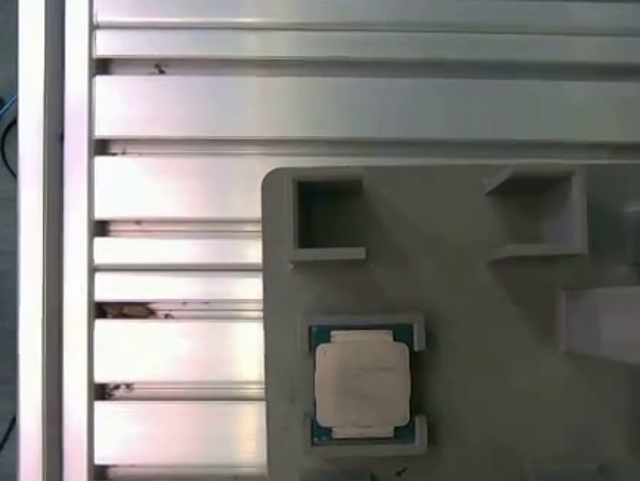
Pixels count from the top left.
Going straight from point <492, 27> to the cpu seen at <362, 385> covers 18.7 cm.
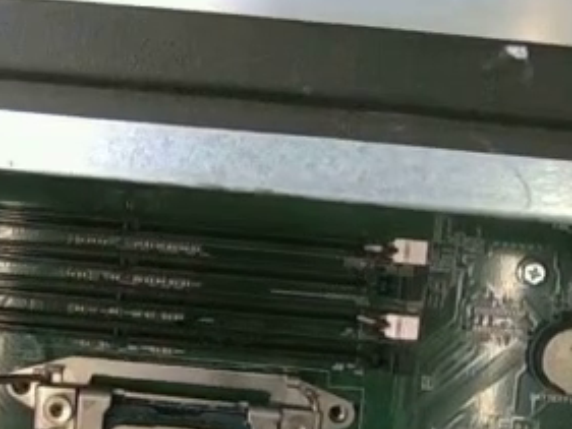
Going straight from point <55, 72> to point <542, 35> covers 21.9 cm.
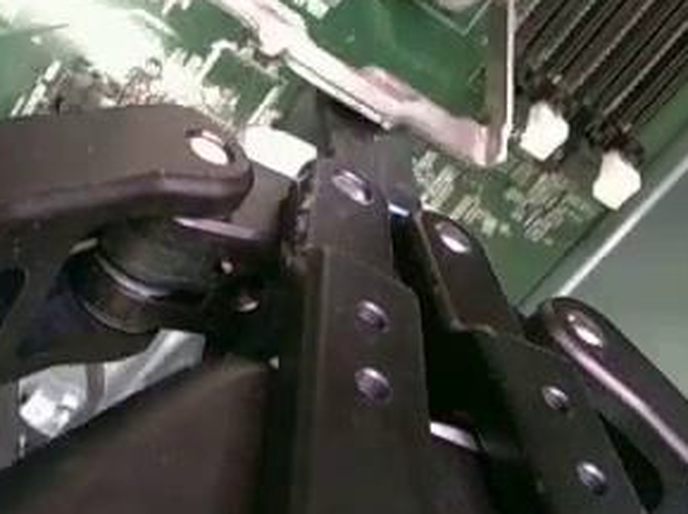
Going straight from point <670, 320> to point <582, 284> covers 3.3 cm.
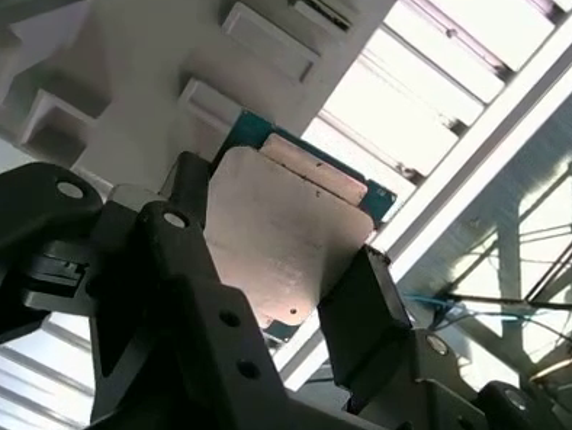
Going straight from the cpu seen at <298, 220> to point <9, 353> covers 35.8 cm.
